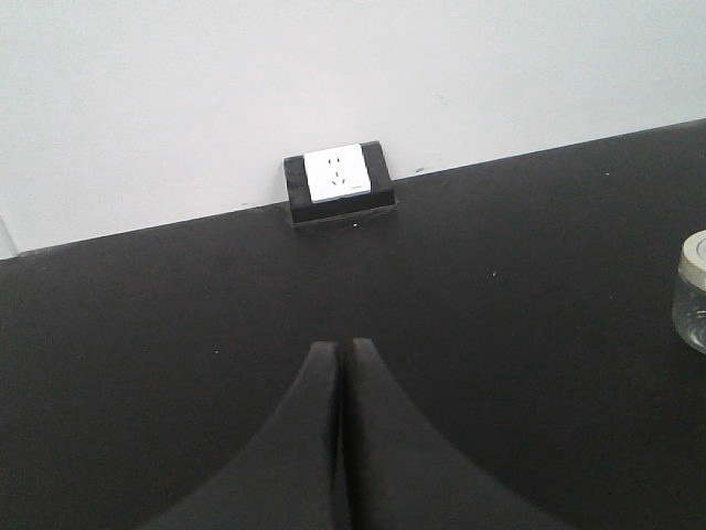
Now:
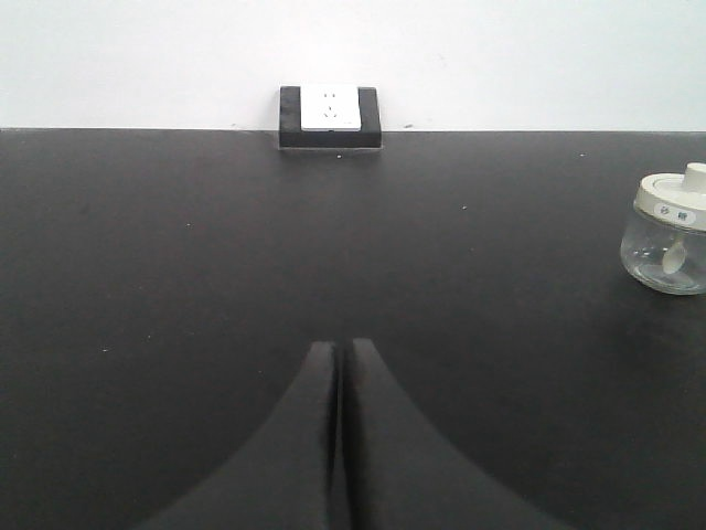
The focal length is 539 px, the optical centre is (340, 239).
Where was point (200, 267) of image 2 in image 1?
[234, 409]
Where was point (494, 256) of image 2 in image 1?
[536, 338]
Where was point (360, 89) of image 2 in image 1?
[363, 146]
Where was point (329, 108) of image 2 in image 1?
[336, 175]
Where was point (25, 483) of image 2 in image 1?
out of view
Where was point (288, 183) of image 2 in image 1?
[308, 272]
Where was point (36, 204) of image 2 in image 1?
[65, 350]
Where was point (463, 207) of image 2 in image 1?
[493, 271]
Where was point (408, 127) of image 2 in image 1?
[419, 171]
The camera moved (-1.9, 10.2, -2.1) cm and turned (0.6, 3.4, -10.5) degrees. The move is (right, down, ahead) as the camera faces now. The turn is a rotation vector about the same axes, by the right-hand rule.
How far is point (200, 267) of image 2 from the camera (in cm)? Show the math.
Match in image 1: (234, 409)
Lens distortion: small
With the camera's turn undone = (234, 409) rotated by (-0.6, -3.4, 10.5) degrees = (170, 392)
Disparity in y = 392 - 267 = 125 px
Pixels from centre = 392 - 239 = 153 px
Depth = (focal length * move down - pixels from centre * move ahead) / disparity = (539 * 10.2 - 153 * (-2.1)) / 125 = (5497.8 - (-321.3)) / 125 = 5819.1 / 125 = 46.6 cm
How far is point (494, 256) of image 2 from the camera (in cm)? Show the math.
Match in image 1: (536, 338)
Lens distortion: small
With the camera's turn undone = (536, 338) rotated by (-0.6, -3.4, 10.5) degrees = (480, 373)
Disparity in y = 373 - 256 = 117 px
Pixels from centre = 373 - 239 = 134 px
Depth = (focal length * move down - pixels from centre * move ahead) / disparity = (539 * 10.2 - 134 * (-2.1)) / 117 = (5497.8 - (-281.4)) / 117 = 5779.2 / 117 = 49.4 cm
